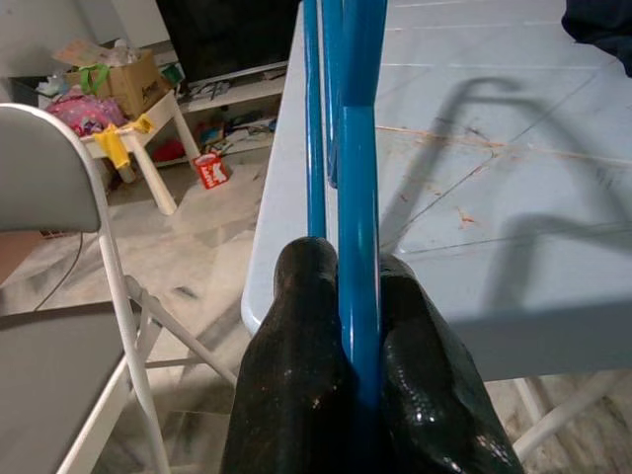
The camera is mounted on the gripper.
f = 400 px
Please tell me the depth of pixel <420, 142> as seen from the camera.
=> It's roughly 0.223 m from the lens.
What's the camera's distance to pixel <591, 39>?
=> I'd say 0.277 m.
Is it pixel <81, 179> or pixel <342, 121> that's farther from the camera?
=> Pixel <81, 179> is farther.
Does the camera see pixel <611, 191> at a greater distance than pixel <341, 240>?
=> yes
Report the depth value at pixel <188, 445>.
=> The depth is 0.870 m.
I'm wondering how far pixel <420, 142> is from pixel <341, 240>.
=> 0.172 m
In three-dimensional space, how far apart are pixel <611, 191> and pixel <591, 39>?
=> 0.178 m or so.
